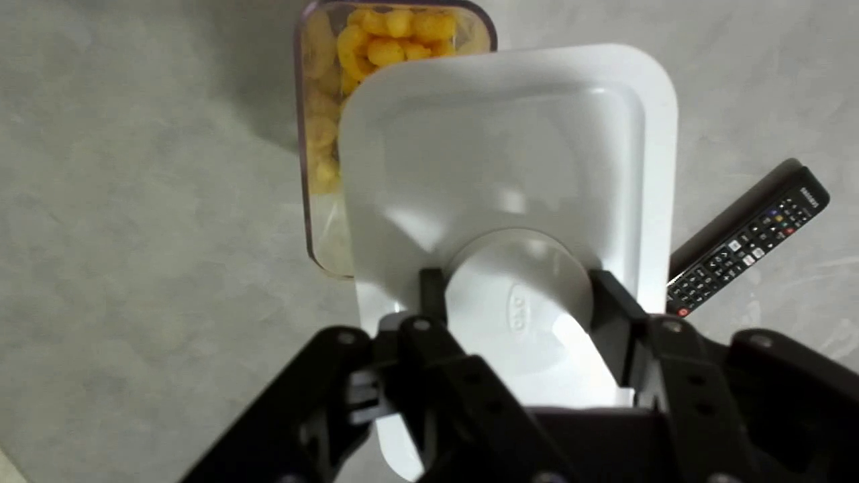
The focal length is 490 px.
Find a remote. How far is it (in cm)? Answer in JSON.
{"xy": [794, 202], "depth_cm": 43.3}
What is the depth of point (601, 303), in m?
0.154
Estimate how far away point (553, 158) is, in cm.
16.6
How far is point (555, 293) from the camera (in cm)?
16.6
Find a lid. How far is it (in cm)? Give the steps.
Pixel: (499, 141)
Edges: (349, 226), (670, 226)
Apparent span = 670 - 349 = 321 px
Actual span ≈ 11.2 cm
Distance from the camera = focal length · actual span / apparent span = 490 · 11.2 / 321 = 17.1 cm
